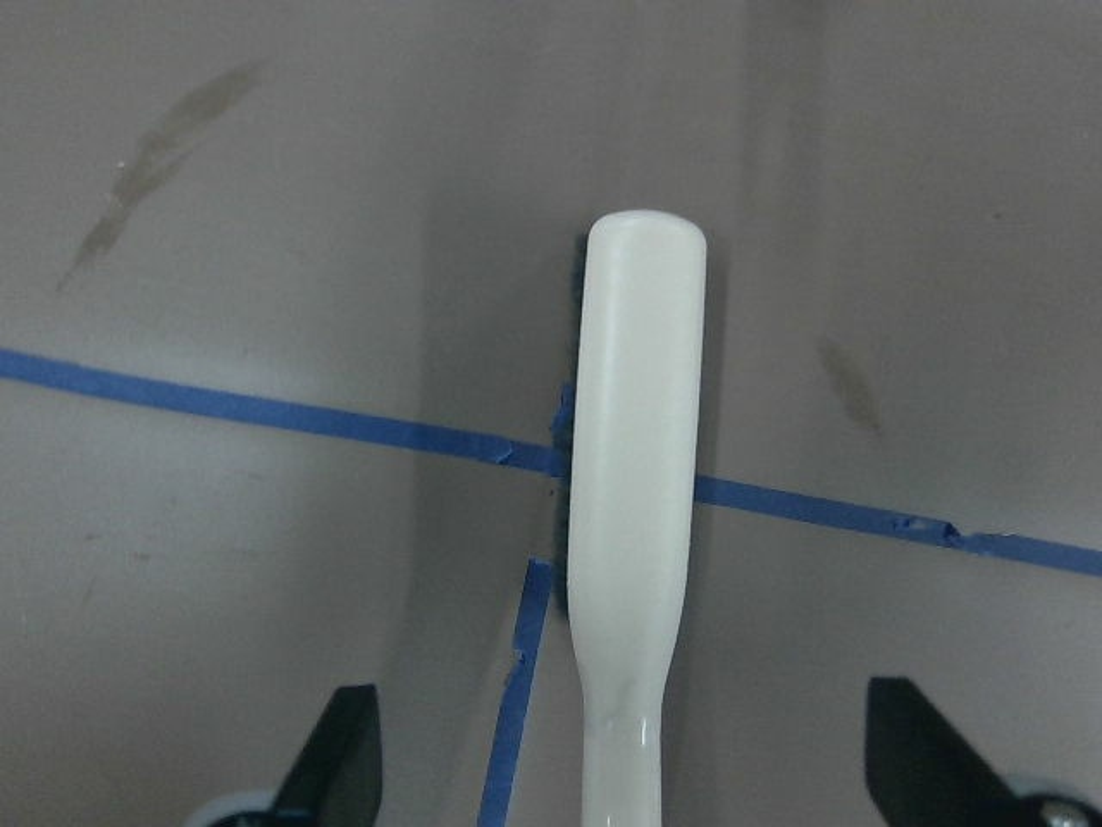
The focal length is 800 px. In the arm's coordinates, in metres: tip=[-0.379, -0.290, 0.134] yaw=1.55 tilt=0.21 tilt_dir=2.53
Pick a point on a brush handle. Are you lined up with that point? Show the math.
Brush handle: at (632, 469)
Spot straight below the gripper: (550, 595)
Offset right in the image ≈ 0.021 m
Offset up in the image ≈ 0.046 m
Image right, in the arm's axes = (cos(yaw), sin(yaw)) = (cos(1.55), sin(1.55)) = (0.021, 1.000)
Image up, in the arm's axes = (-sin(yaw), cos(yaw)) = (-1.000, 0.021)
Move = offset right * image right + offset up * image up = 0.021 * (0.021, 1.000) + 0.046 * (-1.000, 0.021) = (-0.046, 0.022) m
Goal = tip + move = (-0.379, -0.290) + (-0.046, 0.022) = (-0.425, -0.268) m
Length of the move = sqrt((-0.046)^2 + 0.022^2) = 0.051 m
Lined up (within 0.02 m)? 0.051 >= 0.02, so no
